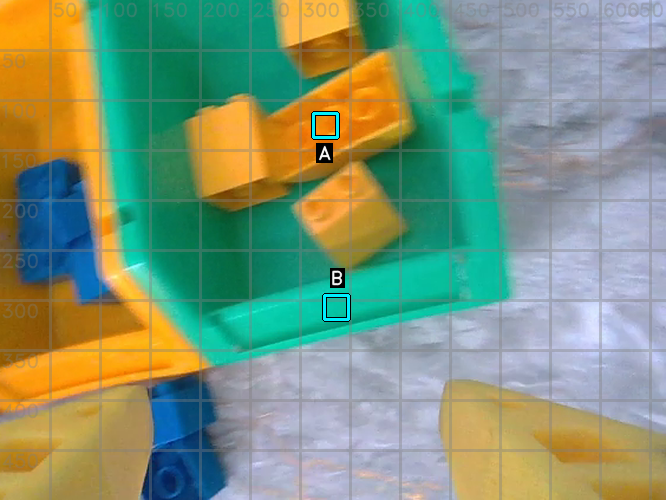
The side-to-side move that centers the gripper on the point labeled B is 0.016 meters to the right.
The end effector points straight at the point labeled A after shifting 0.014 meters to the right and 0.029 meters up.
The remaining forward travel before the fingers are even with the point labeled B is 0.073 meters.
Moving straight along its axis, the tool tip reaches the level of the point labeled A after 0.129 meters.
